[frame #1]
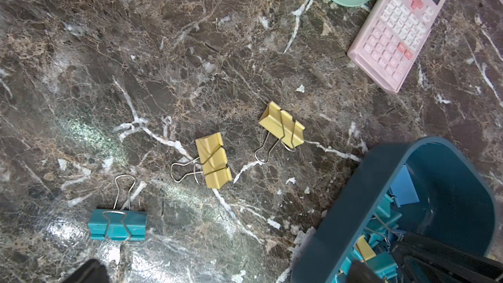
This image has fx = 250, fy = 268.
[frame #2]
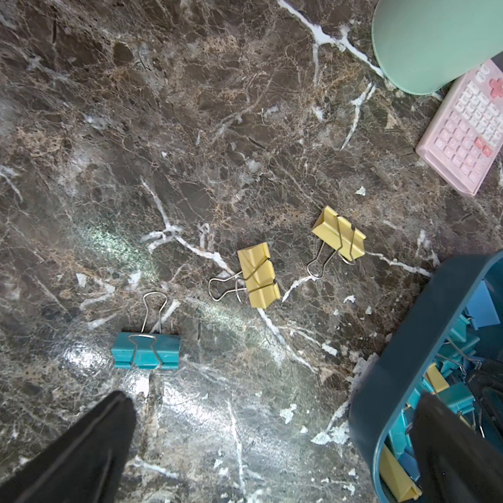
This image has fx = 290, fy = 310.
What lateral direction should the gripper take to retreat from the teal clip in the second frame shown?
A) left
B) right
B
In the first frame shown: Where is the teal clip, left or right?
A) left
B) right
A
